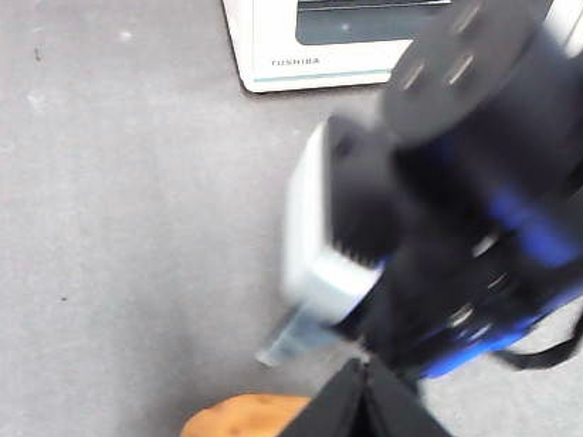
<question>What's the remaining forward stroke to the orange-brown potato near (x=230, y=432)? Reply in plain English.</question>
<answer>The forward distance from the fingertips along the tool axis to the orange-brown potato near (x=230, y=432) is 19.0 centimeters.</answer>
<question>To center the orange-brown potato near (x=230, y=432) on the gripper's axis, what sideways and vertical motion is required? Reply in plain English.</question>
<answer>The alignment correction needed for the orange-brown potato near (x=230, y=432) in the tool frame is 7.3 centimeters to the left and 14.6 centimeters down.</answer>
